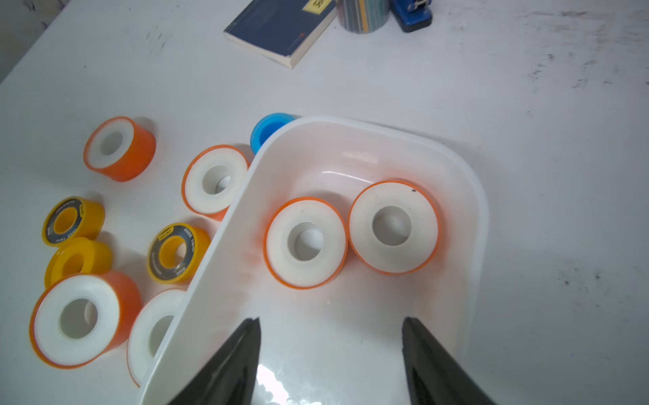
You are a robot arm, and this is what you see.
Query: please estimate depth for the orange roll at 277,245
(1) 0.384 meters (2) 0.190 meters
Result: 2
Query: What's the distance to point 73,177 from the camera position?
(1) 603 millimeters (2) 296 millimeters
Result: 2
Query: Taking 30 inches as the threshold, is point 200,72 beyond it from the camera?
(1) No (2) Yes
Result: 1
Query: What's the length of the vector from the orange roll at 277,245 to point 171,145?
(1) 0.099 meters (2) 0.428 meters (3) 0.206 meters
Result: 3
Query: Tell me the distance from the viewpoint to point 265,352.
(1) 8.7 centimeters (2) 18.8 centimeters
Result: 2
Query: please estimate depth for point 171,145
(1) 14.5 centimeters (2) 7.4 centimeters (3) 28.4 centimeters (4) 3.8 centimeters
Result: 3
